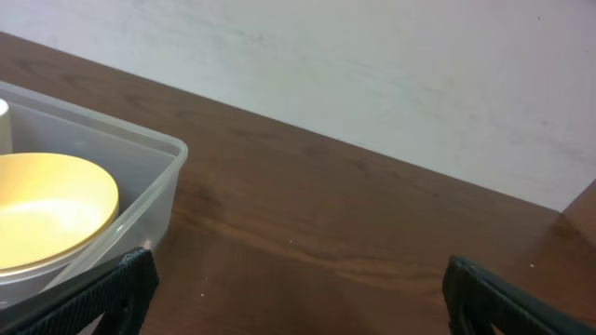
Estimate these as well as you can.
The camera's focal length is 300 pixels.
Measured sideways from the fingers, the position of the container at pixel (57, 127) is 21.4 cm to the left.
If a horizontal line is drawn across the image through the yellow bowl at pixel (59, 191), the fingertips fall below it.
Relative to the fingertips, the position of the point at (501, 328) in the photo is lower.
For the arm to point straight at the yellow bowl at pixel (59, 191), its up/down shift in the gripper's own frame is 4.6 cm down.
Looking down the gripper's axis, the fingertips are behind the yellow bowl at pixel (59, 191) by 13.5 cm.
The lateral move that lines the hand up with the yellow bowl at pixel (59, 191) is 18.9 cm to the left.
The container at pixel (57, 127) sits 26.8 cm from the camera.
